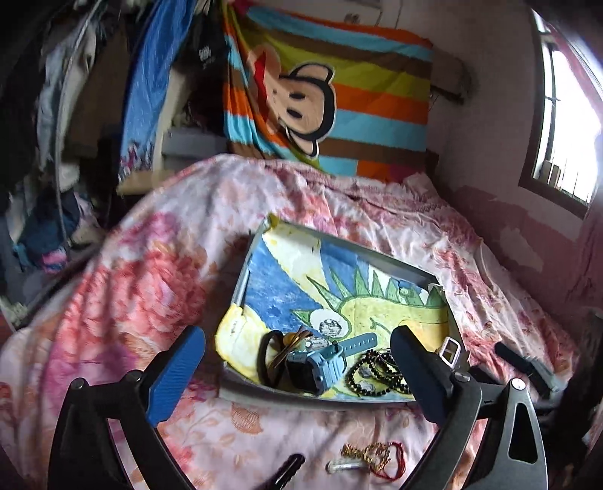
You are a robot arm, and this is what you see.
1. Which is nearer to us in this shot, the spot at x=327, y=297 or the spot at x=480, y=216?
spot at x=327, y=297
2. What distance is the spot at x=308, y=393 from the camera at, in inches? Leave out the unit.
7.4
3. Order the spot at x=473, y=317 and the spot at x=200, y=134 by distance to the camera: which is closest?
spot at x=473, y=317
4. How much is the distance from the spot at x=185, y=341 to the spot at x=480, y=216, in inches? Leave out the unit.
64.1
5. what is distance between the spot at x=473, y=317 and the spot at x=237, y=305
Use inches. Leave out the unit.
20.9
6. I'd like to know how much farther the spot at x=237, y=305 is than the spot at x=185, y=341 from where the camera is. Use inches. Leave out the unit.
5.5
